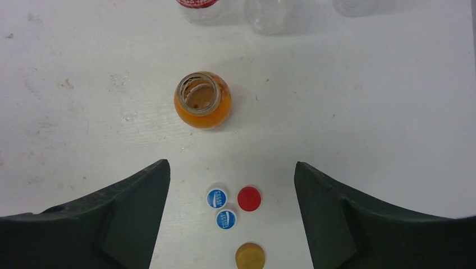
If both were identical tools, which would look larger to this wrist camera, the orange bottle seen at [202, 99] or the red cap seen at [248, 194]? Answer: the orange bottle
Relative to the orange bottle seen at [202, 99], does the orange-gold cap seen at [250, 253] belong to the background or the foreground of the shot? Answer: the background
